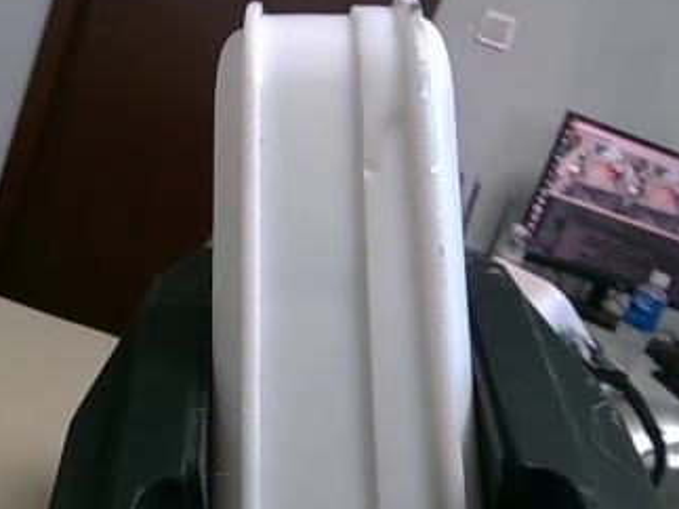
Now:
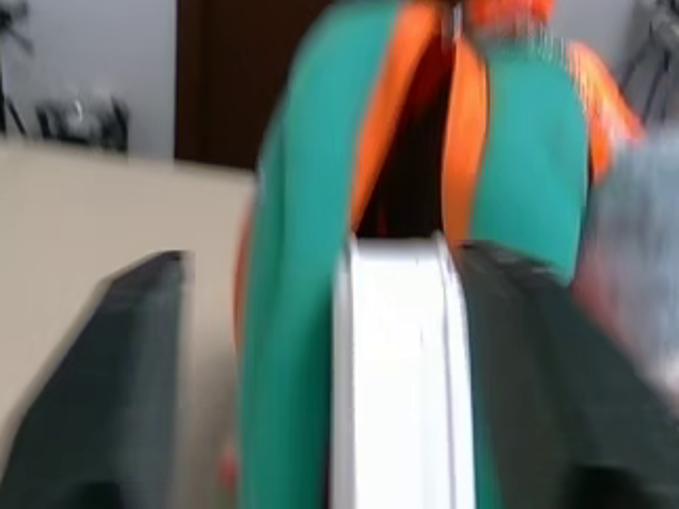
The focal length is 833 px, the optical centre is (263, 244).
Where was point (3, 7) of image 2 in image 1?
out of view
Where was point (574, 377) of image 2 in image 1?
on the gripper
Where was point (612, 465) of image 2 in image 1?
on the gripper
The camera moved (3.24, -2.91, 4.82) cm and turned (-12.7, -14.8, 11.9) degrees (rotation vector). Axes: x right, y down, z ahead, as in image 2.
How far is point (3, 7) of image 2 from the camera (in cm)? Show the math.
Same point in image 1: out of view, so can't triangulate
Estimated depth ≈ 227.1 cm
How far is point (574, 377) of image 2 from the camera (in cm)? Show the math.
Same point in image 1: it moves with the camera, so can't triangulate
Estimated depth ≈ 8.8 cm
